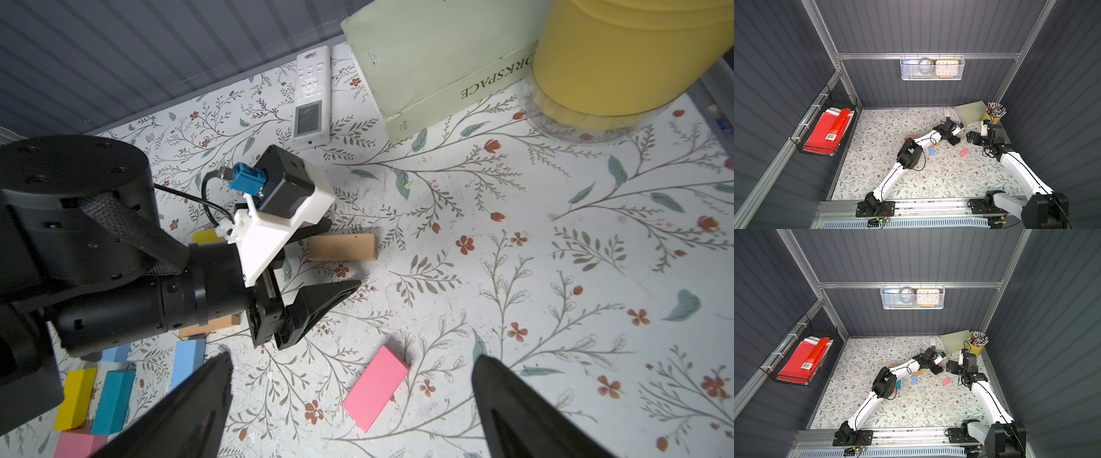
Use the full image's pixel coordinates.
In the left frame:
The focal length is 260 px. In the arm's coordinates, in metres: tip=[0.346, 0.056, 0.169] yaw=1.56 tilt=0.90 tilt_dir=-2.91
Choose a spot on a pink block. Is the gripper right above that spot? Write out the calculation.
Pink block: pixel (376, 387)
Spot straight below the gripper: (408, 353)
Error right in the image: about -0.028 m
Error up in the image: about -0.025 m
Image right, in the arm's axes = (cos(yaw), sin(yaw)) = (cos(1.56), sin(1.56)) = (0.011, 1.000)
Image up, in the arm's axes = (-sin(yaw), cos(yaw)) = (-1.000, 0.011)
Move = error right * image right + error up * image up = -0.028 * (0.011, 1.000) + (-0.025) * (-1.000, 0.011) = (0.025, -0.028) m
Goal = tip + move = (0.346, 0.056) + (0.025, -0.028) = (0.371, 0.028) m
Distance to move = sqrt(0.025^2 + (-0.028)^2) = 0.038 m
Lined up (within 0.02 m)? 0.038 >= 0.02, so no
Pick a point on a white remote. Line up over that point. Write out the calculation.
White remote: pixel (311, 99)
Spot straight below the gripper: (408, 353)
Error right in the image: about -0.107 m
Error up in the image: about 0.295 m
Image right, in the arm's axes = (cos(yaw), sin(yaw)) = (cos(1.56), sin(1.56)) = (0.011, 1.000)
Image up, in the arm's axes = (-sin(yaw), cos(yaw)) = (-1.000, 0.011)
Move = error right * image right + error up * image up = -0.107 * (0.011, 1.000) + 0.295 * (-1.000, 0.011) = (-0.296, -0.104) m
Goal = tip + move = (0.346, 0.056) + (-0.296, -0.104) = (0.050, -0.048) m
Distance to move = sqrt((-0.296)^2 + (-0.104)^2) = 0.314 m
Lined up to begin with (within 0.02 m)? 0.314 >= 0.02, so no
